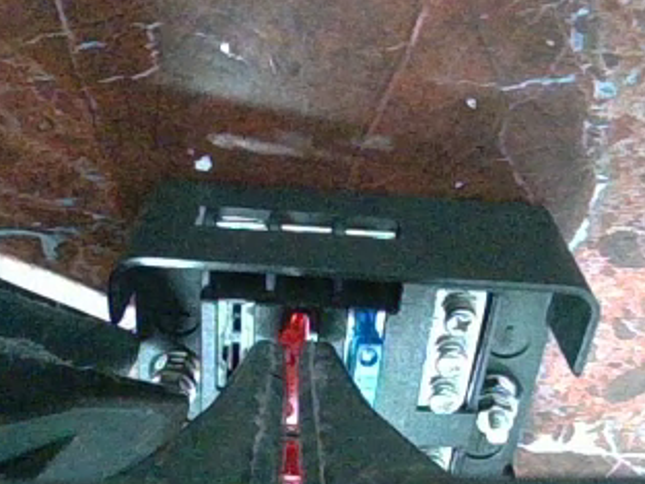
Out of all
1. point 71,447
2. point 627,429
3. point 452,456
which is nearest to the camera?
point 71,447

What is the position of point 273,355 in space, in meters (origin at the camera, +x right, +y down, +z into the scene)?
(-0.008, 0.018, 0.126)

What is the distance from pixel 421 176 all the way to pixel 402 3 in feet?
0.116

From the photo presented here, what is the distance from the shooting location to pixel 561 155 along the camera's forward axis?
0.164 m

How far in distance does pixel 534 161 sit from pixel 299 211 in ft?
0.161

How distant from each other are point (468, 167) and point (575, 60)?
0.029 metres

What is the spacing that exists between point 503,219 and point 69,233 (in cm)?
9.2

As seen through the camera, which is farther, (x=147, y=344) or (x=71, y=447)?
(x=147, y=344)

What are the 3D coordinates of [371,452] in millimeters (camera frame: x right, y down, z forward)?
(5, 23, 87)

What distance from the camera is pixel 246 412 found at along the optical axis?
3.90 inches

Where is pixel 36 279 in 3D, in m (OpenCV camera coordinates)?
(-0.065, 0.008, 0.180)

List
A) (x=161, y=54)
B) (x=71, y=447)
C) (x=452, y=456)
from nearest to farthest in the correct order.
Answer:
1. (x=71, y=447)
2. (x=161, y=54)
3. (x=452, y=456)

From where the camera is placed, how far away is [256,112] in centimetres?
16.0

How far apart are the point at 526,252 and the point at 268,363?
0.057 metres

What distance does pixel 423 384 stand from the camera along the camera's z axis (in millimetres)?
164

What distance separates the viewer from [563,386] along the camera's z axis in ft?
0.640

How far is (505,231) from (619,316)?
0.046 metres

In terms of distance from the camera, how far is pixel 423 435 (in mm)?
169

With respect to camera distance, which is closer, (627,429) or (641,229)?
(641,229)

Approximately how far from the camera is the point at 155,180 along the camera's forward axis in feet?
0.550

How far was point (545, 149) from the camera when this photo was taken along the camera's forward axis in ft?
0.538

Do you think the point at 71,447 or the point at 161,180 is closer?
the point at 71,447

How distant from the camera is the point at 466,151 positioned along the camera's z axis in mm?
164
